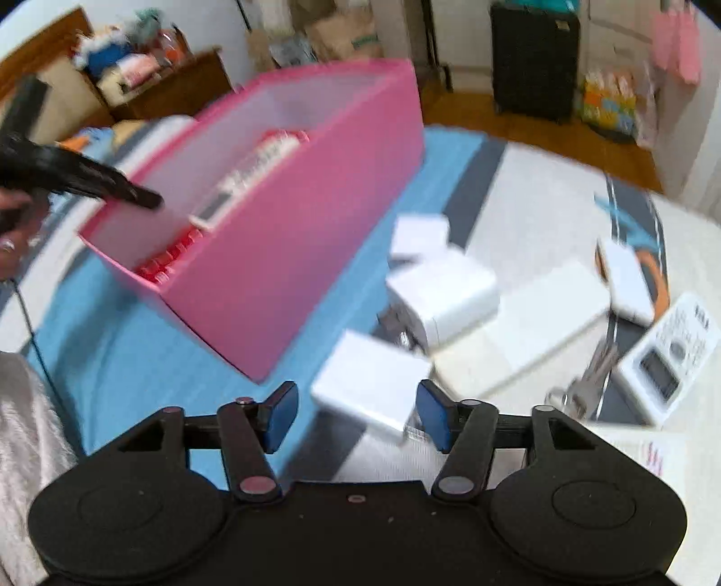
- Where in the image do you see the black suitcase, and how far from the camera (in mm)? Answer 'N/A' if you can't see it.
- column 534, row 59, 863 mm
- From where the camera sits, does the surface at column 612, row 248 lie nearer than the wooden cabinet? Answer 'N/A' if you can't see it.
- Yes
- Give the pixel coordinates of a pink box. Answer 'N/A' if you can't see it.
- column 289, row 253
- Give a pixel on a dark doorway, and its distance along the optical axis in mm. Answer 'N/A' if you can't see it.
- N/A
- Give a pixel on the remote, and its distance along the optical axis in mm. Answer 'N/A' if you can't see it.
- column 244, row 180, 323 mm
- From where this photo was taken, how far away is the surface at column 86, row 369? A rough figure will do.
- 276 mm
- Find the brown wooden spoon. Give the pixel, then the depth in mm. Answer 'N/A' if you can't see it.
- N/A
